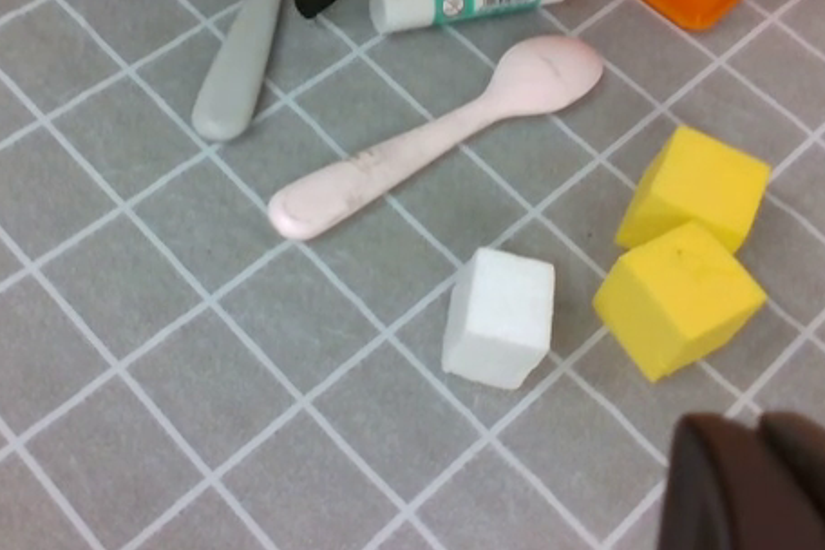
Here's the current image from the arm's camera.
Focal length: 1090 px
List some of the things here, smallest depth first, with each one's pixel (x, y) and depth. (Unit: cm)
white block: [498, 331], 35.0 cm
yellow cube: [673, 299], 36.4 cm
yellow cube: [708, 181], 39.2 cm
pink spoon: [541, 75], 44.1 cm

